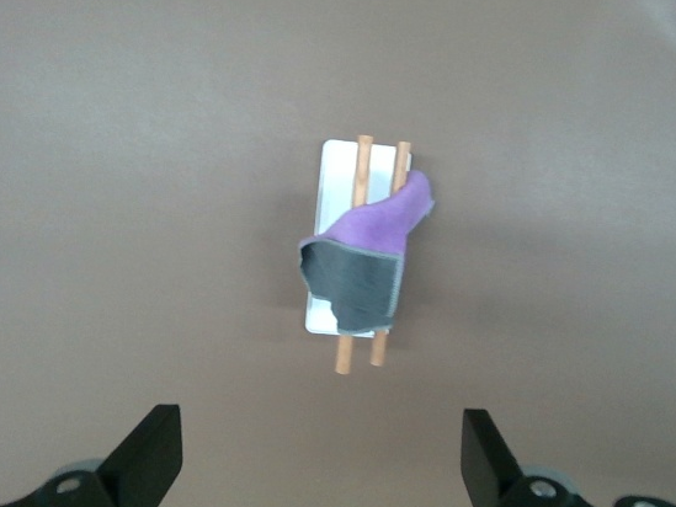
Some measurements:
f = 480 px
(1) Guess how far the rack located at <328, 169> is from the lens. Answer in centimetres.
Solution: 57.8 centimetres.
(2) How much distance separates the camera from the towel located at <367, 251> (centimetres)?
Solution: 46.3 centimetres.
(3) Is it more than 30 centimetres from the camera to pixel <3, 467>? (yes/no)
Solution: Yes.
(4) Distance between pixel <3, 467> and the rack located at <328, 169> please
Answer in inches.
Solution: 22.1 inches.
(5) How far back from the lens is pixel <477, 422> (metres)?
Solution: 0.139 metres.
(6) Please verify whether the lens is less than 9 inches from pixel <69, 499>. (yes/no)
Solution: Yes.
